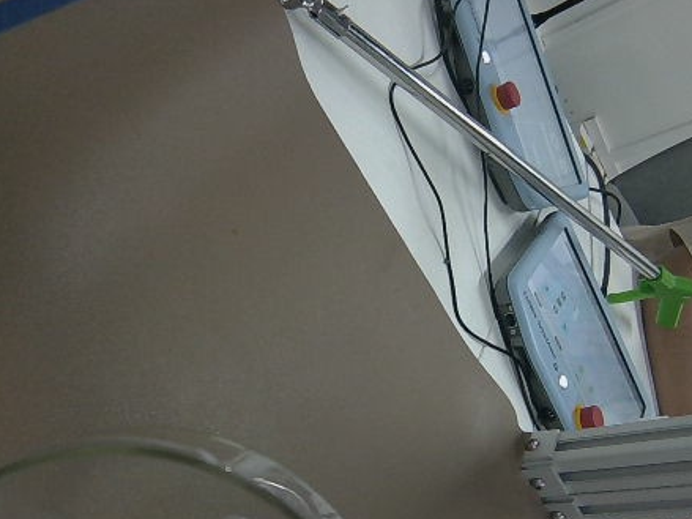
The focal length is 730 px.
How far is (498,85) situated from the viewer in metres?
0.79

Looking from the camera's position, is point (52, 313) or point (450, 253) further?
point (450, 253)

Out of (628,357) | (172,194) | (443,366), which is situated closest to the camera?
(172,194)

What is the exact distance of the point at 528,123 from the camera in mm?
855

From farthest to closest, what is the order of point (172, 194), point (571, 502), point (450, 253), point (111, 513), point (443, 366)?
point (450, 253) > point (571, 502) > point (443, 366) > point (172, 194) > point (111, 513)

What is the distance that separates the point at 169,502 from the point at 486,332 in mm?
519

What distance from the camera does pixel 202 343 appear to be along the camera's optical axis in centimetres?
30.2

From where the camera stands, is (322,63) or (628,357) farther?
(628,357)

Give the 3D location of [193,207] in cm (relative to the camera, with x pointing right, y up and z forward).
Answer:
(-6.6, 2.2, 31.9)

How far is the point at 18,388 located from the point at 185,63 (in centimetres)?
17.0

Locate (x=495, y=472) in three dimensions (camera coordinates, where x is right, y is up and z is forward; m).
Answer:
(0.094, -0.133, 0.451)

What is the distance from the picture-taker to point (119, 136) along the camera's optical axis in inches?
11.76

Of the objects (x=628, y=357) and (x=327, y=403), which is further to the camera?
(x=628, y=357)

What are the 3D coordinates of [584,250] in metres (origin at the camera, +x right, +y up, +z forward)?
(0.306, 0.012, 0.945)

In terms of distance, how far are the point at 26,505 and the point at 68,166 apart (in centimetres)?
12.6

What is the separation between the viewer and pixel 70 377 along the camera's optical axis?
252 mm

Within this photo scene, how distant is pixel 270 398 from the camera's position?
323 millimetres

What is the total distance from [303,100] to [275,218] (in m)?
0.08

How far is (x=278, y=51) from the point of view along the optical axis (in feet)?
1.30

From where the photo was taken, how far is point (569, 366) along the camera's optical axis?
774 millimetres

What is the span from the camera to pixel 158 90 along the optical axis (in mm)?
323

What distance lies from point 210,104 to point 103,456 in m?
0.18

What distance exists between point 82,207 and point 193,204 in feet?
0.18
